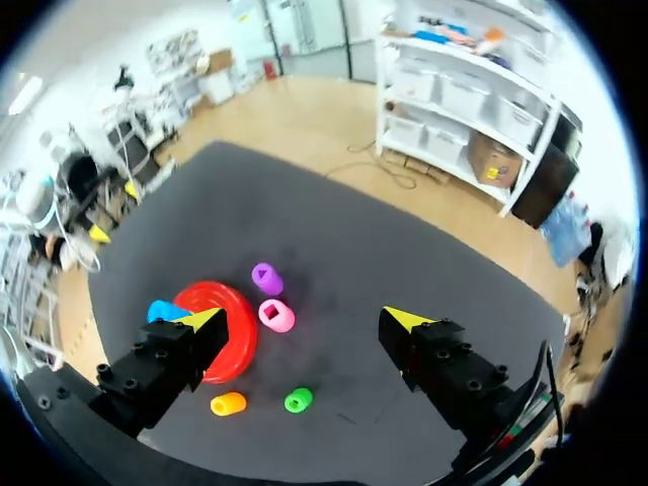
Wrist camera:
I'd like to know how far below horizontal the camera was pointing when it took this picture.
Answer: 59°.
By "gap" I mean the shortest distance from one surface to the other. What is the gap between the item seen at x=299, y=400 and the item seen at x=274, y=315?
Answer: 8.2 centimetres.
